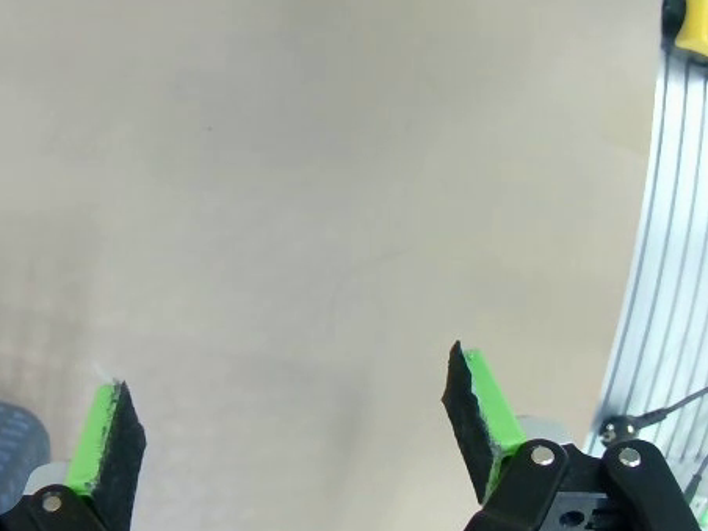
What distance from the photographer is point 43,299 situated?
249 mm

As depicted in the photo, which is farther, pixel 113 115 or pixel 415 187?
pixel 415 187

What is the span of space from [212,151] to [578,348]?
23.5 centimetres

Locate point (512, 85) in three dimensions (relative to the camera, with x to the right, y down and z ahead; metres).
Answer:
(0.087, -0.096, 0.289)

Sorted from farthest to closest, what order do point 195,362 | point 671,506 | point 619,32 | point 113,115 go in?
point 619,32, point 195,362, point 113,115, point 671,506

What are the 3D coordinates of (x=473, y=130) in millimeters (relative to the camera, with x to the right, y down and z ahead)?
(63, -69, 287)

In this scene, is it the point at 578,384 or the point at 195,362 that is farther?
the point at 578,384

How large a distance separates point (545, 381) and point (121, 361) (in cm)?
23.5

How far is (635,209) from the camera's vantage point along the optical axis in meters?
0.318

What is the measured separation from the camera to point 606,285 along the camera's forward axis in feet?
1.050

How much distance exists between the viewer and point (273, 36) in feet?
0.843

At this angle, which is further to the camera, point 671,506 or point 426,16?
point 426,16

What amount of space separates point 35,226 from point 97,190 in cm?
3.7

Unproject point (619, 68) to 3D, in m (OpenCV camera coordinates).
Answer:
(0.162, -0.116, 0.304)

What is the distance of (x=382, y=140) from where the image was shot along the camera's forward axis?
27.7 centimetres

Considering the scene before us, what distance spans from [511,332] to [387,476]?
10.5 centimetres

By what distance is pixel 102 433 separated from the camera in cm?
10.6

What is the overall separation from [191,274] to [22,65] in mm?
135

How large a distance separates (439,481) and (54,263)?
240mm

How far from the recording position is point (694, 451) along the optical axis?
1.794ft

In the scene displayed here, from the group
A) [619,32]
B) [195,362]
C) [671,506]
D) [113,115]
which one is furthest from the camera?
[619,32]

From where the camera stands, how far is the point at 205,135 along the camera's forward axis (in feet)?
0.842

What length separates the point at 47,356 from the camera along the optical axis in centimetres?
25.3
